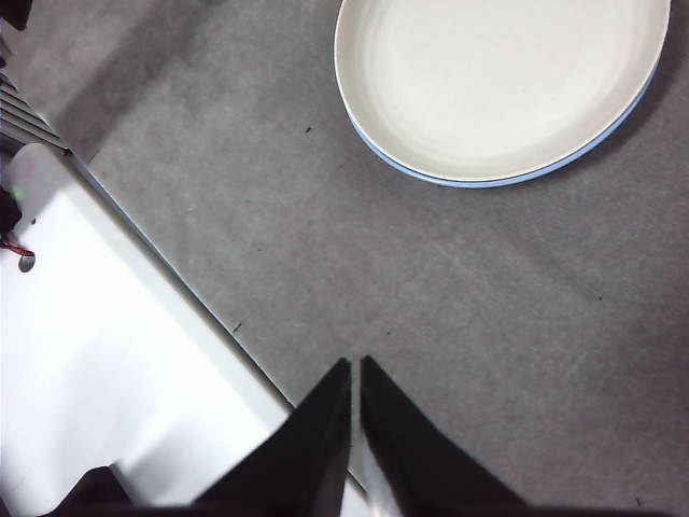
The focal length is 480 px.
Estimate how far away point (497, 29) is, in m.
0.330
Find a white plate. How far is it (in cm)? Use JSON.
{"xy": [495, 75], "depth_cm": 32.3}
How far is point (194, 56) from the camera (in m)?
0.425
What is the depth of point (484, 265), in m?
0.307
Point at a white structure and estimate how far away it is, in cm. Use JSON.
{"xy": [97, 354], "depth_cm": 38.6}
